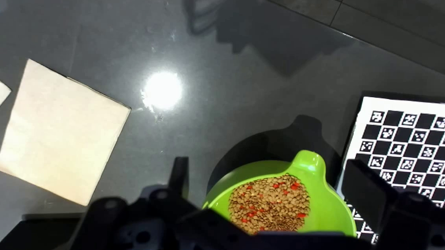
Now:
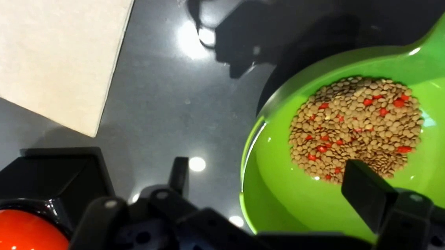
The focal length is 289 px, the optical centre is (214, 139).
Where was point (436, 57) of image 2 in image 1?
[299, 171]
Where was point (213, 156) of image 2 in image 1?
hidden
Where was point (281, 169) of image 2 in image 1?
hidden
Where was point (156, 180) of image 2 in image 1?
hidden
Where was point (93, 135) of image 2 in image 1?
[86, 204]
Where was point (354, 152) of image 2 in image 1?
[271, 216]
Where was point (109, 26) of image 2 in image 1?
[107, 133]
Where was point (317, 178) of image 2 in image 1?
hidden
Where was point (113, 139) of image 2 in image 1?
hidden
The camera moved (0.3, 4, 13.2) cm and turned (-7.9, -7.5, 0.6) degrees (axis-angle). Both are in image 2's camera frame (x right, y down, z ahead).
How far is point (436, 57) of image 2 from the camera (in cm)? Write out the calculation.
In image 1: (299, 171)
Lens distortion: small
With the camera's turn undone = (299, 171) rotated by (7.9, 7.5, -0.6) degrees = (342, 130)
Parallax in x = 342 - 436 = -94 px
Pixels from centre = 342 - 214 = 128 px
Depth = (focal length * move right - pixels from centre * move ahead) / parallax = (289 * 0.3 - 128 * 13.2) / (-94) = (86.7 - 1689.6) / (-94) = -1602.9 / (-94) = 17.1 cm
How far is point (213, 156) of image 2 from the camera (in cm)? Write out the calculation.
In image 1: hidden, so can't triangulate
Depth: about 30.9 cm
